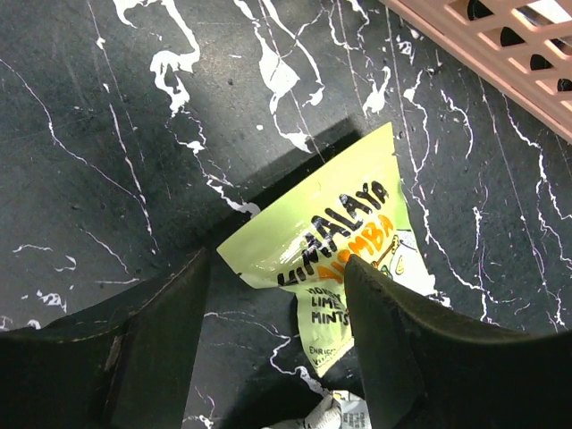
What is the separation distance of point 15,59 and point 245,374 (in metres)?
0.169

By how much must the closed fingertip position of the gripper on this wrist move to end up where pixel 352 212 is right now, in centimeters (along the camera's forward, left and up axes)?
(0.9, -3.5, 2.1)

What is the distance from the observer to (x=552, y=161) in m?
0.203

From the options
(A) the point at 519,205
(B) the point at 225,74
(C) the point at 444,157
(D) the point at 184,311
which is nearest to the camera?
(D) the point at 184,311

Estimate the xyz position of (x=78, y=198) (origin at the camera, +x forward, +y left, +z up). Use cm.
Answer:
(13.8, 8.0, 0.7)

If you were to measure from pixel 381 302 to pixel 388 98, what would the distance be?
10.7 centimetres

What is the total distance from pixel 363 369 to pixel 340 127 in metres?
0.102

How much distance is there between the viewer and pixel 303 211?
0.147m

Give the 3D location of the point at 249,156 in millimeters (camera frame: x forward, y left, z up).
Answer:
(152, 13, 26)

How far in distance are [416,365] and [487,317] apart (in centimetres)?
19.5

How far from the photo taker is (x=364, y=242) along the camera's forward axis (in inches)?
6.29

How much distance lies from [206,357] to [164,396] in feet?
0.282

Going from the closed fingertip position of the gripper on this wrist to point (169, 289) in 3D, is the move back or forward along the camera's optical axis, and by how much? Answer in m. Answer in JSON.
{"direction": "back", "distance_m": 0.050}

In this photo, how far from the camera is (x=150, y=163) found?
0.141 metres

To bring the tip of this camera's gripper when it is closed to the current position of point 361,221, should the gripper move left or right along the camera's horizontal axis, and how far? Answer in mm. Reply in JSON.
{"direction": "right", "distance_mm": 39}

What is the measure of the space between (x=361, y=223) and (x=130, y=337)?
113 mm

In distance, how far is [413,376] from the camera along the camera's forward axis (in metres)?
0.071

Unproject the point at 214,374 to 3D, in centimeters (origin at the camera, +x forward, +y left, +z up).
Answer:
(18.0, 3.3, -8.1)

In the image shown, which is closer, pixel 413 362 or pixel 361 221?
pixel 413 362

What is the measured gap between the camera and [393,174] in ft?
0.542

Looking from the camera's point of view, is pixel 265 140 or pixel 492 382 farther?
pixel 265 140

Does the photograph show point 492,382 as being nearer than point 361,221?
Yes

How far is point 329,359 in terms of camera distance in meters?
0.178

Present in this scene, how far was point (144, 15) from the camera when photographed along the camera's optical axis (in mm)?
126

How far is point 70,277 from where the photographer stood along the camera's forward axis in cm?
14.5

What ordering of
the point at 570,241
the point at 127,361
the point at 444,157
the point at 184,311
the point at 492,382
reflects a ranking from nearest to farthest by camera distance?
the point at 492,382
the point at 127,361
the point at 184,311
the point at 444,157
the point at 570,241

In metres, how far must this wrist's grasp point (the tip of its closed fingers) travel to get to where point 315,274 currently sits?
0.019
